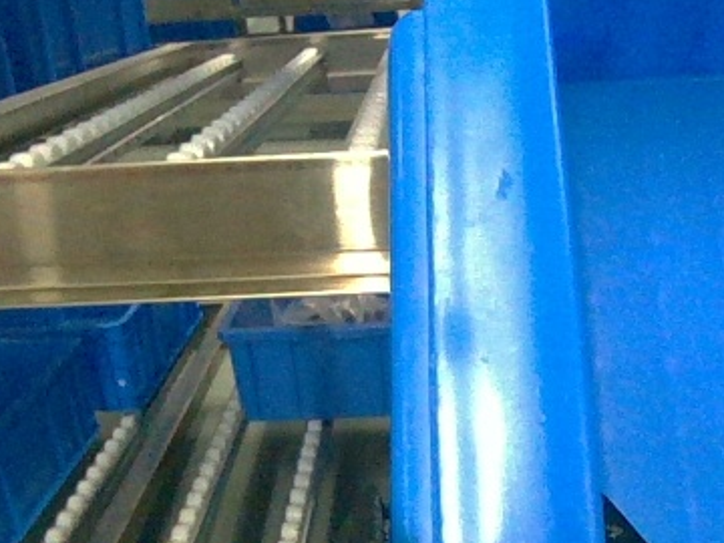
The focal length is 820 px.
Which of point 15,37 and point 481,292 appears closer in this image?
point 481,292

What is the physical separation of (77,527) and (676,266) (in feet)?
3.54

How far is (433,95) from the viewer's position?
0.321ft

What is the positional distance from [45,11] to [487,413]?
46.65 inches

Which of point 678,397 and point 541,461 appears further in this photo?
point 678,397

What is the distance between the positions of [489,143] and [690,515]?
0.17 metres

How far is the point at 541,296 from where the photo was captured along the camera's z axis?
8.4 cm

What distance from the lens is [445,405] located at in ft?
0.27

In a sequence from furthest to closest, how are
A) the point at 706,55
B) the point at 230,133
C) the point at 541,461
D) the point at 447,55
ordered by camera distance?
the point at 230,133, the point at 706,55, the point at 447,55, the point at 541,461

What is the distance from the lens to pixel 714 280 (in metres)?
0.25

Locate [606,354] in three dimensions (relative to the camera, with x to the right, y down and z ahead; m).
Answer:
(0.074, 0.025, 0.241)

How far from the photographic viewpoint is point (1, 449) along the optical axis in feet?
3.38

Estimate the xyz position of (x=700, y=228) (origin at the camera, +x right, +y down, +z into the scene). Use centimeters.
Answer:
(10.9, -1.4, 25.8)

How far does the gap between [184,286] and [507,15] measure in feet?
1.74

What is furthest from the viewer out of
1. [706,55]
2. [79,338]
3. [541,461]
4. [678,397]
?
[79,338]

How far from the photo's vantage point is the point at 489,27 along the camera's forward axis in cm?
10.1

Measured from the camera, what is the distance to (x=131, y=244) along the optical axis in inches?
23.89

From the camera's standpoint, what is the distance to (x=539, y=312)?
83 mm

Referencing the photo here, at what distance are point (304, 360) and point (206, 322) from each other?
1.015 feet

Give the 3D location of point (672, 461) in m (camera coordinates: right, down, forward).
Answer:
(0.089, 0.054, 0.225)

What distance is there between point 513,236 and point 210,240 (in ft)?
1.72

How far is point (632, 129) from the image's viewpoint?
275mm

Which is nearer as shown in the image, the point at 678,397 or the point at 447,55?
the point at 447,55
